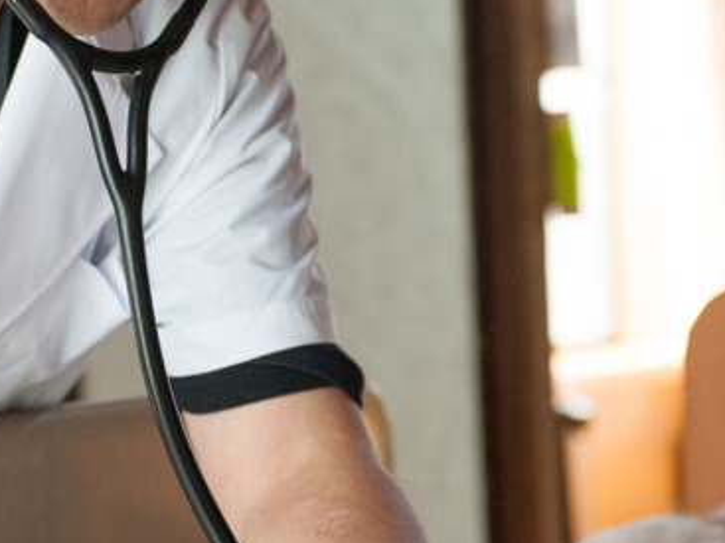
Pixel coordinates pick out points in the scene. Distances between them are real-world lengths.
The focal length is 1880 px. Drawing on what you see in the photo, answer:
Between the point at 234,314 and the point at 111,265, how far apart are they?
10 centimetres

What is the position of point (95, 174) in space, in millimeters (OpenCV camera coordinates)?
(-162, -58, 1137)

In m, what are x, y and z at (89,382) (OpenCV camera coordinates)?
(-0.33, 0.13, 2.27)

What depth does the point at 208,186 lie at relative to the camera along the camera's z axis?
1157 millimetres

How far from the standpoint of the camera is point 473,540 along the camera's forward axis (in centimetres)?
292

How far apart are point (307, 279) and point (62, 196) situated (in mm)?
160

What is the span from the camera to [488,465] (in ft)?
9.62

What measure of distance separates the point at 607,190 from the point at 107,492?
268cm

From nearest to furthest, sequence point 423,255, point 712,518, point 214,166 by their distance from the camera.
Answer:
point 214,166 < point 712,518 < point 423,255

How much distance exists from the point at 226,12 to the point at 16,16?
16cm

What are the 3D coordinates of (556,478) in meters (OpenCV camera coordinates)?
(0.29, 0.31, 2.96)

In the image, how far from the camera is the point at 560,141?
322cm

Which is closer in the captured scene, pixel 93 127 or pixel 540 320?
pixel 93 127

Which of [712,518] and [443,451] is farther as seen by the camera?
[443,451]

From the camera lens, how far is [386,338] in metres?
2.85

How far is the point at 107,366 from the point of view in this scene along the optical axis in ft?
7.51

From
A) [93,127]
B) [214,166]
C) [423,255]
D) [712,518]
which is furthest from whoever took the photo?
[423,255]

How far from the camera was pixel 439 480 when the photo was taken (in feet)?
9.52

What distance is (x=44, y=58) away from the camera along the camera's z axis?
3.52ft

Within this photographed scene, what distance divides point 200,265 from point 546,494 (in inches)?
72.9

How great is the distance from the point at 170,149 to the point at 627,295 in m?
2.71

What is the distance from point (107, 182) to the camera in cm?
99
